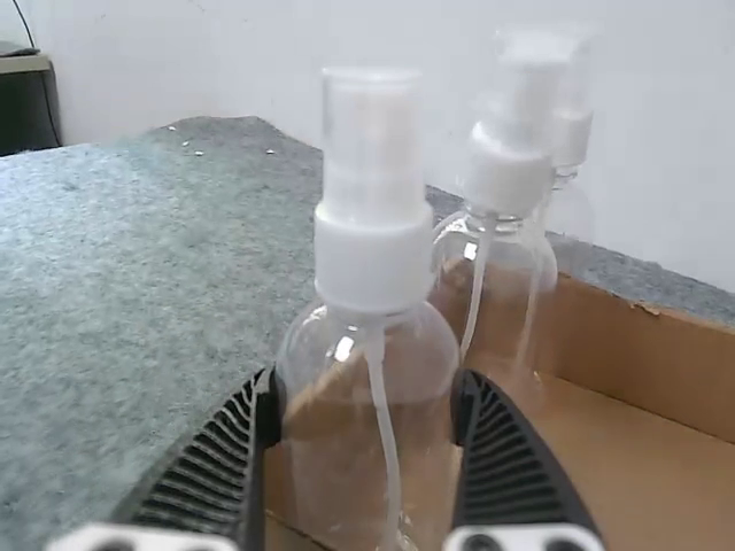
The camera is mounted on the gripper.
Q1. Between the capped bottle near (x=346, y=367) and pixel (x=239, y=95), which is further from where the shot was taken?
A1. pixel (x=239, y=95)

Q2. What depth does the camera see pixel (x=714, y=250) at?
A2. ~36.0 centimetres

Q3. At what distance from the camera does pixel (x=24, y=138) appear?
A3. ~100.3 centimetres

